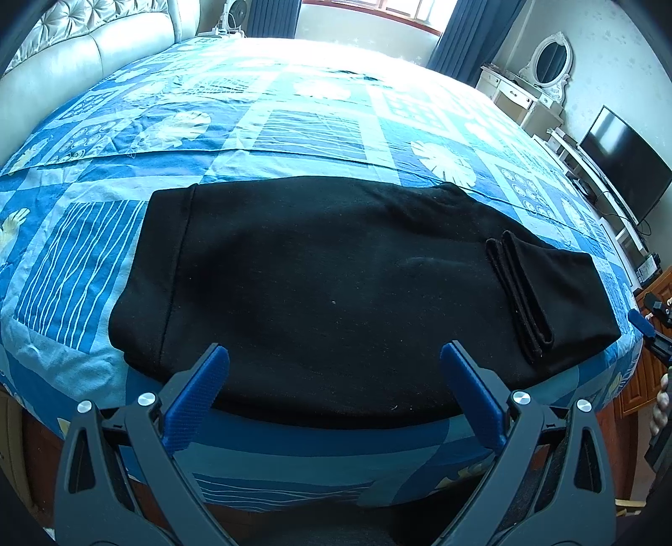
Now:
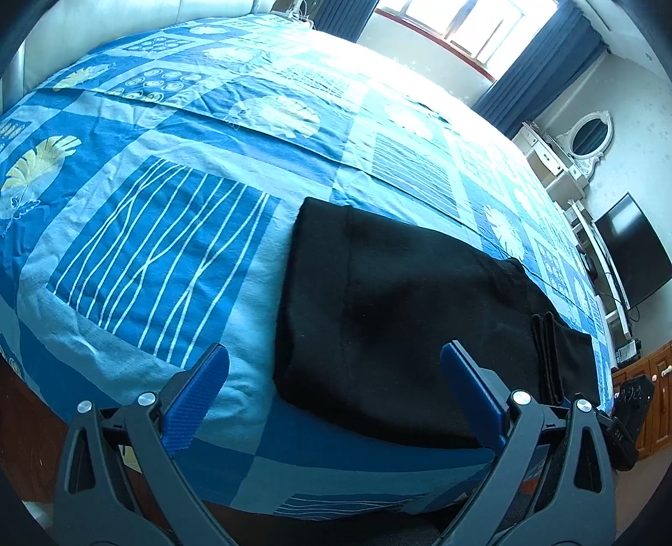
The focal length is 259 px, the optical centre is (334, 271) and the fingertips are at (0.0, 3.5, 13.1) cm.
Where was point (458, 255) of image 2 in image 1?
[331, 192]
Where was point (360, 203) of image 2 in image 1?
[228, 179]
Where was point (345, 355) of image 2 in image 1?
[170, 319]
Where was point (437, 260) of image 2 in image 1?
[293, 203]
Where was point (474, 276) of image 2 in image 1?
[357, 209]
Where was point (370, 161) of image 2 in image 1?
[254, 138]
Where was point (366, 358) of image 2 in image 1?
[198, 320]
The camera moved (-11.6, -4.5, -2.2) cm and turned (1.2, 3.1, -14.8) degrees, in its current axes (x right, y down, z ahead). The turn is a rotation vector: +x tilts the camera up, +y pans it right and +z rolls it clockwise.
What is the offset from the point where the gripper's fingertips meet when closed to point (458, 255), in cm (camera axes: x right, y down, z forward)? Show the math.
Same point in image 1: (331, 192)
Lens distortion: too large to triangulate
Estimated depth ≈ 22.7 cm
Right of the camera ≈ 11.7 cm
Down from the camera ≈ -1.5 cm
From the fingertips = (right, down, depth) − fingertips = (11.7, -1.5, 22.7) − (0.0, 3.5, 13.1) = (11.7, -5.0, 9.6) cm
If I closed now, would that point be between the fingertips? no
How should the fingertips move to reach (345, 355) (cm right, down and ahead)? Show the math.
Same point in image 1: (170, 319)
Lens distortion: too large to triangulate
Estimated depth ≈ 14.3 cm
Right of the camera ≈ 0.6 cm
Down from the camera ≈ 4.8 cm
From the fingertips = (right, down, depth) − fingertips = (0.6, 4.8, 14.3) − (0.0, 3.5, 13.1) = (0.6, 1.3, 1.2) cm
If I closed now, would that point be between the fingertips? maybe
